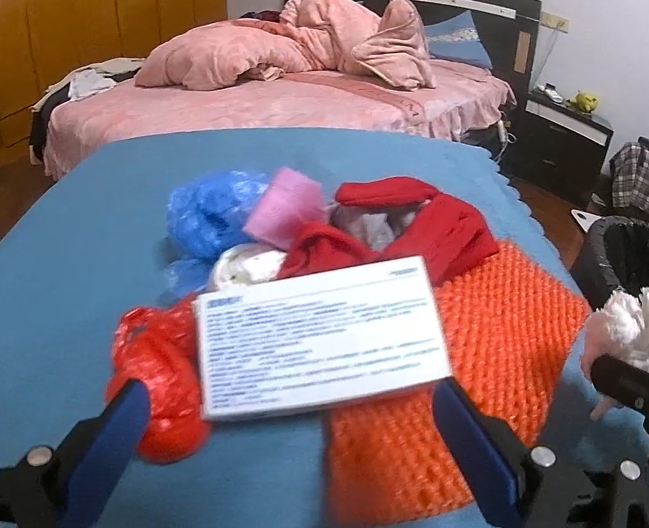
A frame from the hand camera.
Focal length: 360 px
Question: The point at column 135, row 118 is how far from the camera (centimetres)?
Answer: about 71.9 centimetres

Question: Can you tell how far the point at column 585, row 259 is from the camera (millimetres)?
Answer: about 278 millimetres

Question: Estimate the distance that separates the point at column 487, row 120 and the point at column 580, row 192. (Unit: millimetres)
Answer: about 680 millimetres

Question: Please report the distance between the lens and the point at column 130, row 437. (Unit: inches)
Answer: about 3.2 inches

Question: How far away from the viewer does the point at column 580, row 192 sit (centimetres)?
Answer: about 152.2 centimetres

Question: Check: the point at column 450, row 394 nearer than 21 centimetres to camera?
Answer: yes

